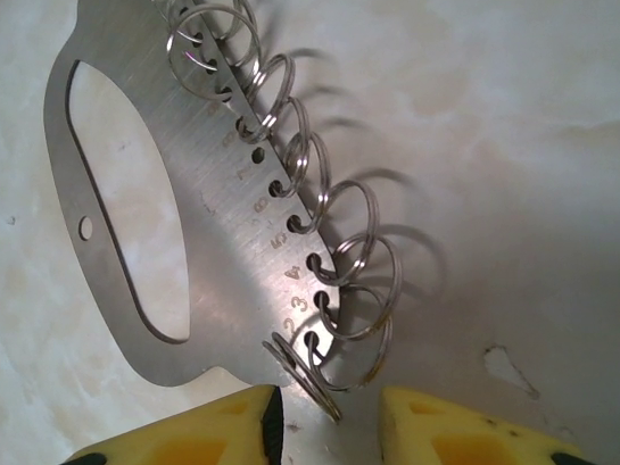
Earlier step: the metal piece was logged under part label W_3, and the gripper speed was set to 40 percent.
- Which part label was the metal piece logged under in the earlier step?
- The metal piece was logged under part label W_3.
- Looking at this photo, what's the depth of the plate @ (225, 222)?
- 0.118 meters
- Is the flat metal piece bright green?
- No, it's silver-grey
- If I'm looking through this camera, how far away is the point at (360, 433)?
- 0.096 meters
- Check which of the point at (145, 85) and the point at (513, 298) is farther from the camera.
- the point at (145, 85)
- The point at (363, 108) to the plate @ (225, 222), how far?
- 0.046 meters
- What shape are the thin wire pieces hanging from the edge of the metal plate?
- Round loops
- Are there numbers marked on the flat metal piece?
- Yes, there are
